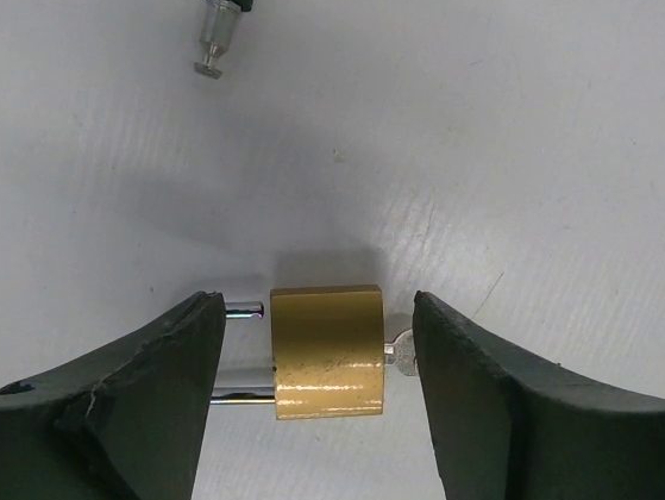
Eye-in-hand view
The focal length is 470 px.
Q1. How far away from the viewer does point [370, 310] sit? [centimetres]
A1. Its depth is about 16.1 cm.

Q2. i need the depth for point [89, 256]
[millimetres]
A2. 164 mm, roughly.

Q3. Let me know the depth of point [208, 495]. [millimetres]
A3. About 186 mm from the camera.

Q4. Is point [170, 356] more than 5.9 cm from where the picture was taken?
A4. Yes

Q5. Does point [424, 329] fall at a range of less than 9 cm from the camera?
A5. No

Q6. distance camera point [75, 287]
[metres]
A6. 0.165 m from the camera.

